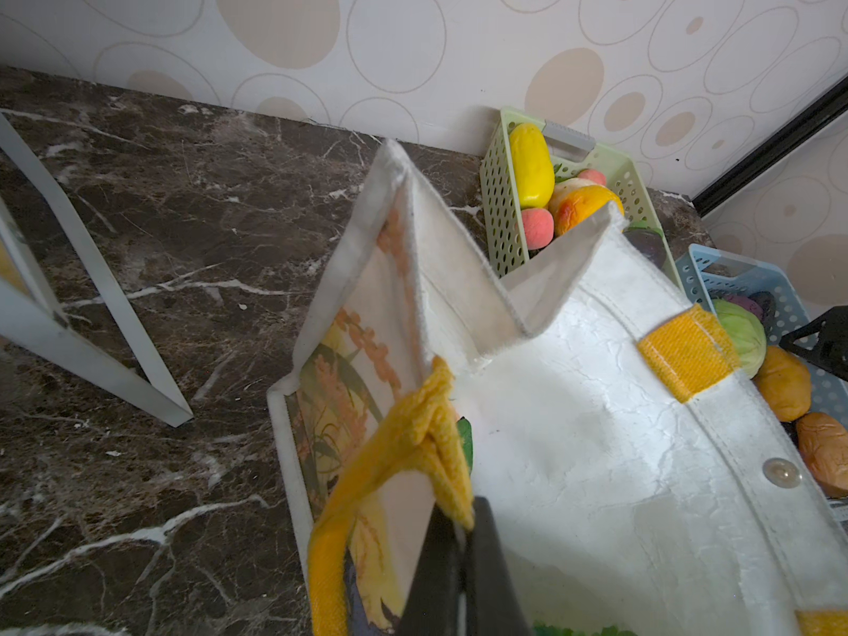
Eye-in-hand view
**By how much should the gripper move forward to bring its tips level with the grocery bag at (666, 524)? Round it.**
3 inches

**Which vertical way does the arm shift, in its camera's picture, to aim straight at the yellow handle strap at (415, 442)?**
Up

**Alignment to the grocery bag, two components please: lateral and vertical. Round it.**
Right 5 inches, down 5 inches

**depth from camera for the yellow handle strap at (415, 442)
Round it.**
3 inches

